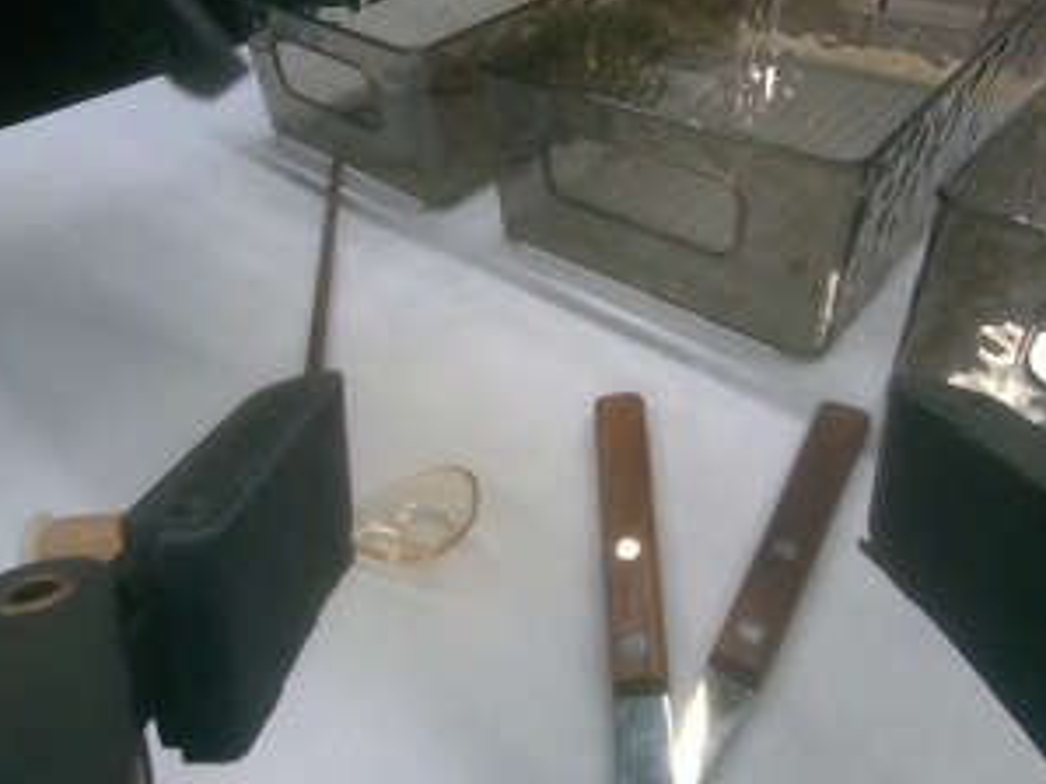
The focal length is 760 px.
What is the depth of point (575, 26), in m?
0.324
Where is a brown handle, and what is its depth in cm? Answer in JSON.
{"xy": [631, 572], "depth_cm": 19.8}
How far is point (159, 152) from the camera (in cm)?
42.7
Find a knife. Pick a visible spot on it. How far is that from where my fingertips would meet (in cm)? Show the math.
Where the fingertips would meet: at (601, 408), depth ~ 11.2 cm
Knife: at (774, 579), depth ~ 19.5 cm
Ahead = object depth - fingertip depth = 19.5 - 11.2 = 8.3 cm
Right of the fingertips ~ 5.1 cm
Down from the fingertips ~ 4.9 cm
Straight-line distance = sqrt(ahead**2 + right**2 + down**2) = sqrt(8.3**2 + 5.1**2 + 4.9**2) = 10.9 cm
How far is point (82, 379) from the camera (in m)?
0.287
